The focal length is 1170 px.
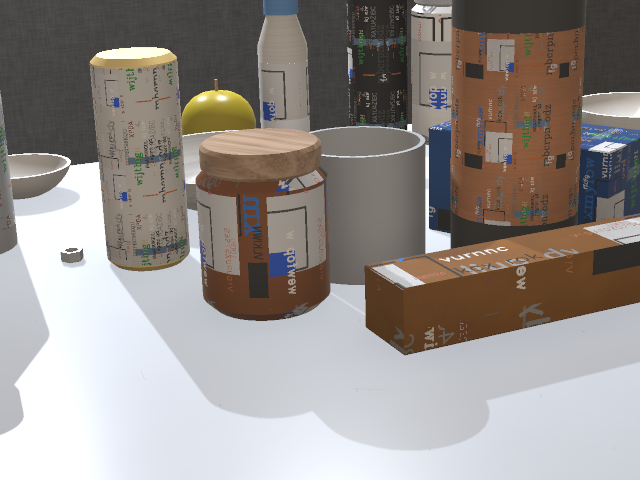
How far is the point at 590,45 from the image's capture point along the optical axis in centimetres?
431.2

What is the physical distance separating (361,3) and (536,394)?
53.8 centimetres

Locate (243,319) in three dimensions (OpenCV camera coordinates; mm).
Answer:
(-43, 44, 653)

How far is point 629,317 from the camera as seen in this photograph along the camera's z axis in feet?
2.10

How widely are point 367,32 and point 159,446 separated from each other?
0.58 metres

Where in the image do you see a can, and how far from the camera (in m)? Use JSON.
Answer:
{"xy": [140, 157], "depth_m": 0.709}

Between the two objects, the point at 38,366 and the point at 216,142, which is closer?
the point at 38,366

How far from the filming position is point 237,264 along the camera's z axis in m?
0.64

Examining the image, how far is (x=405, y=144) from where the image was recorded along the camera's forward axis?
0.74 m

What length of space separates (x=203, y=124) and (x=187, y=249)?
9.48 inches

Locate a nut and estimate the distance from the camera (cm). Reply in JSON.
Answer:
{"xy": [72, 254], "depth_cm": 75.4}

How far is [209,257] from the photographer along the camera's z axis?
0.65 metres

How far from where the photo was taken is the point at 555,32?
0.64 meters

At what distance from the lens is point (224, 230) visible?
0.63 meters

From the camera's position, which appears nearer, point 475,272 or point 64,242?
point 475,272

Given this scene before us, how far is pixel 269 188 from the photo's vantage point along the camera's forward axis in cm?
62.3

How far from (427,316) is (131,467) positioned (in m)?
0.18

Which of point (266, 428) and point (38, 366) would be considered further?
point (38, 366)

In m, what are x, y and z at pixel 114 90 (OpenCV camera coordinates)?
(-0.123, -0.089, 0.697)
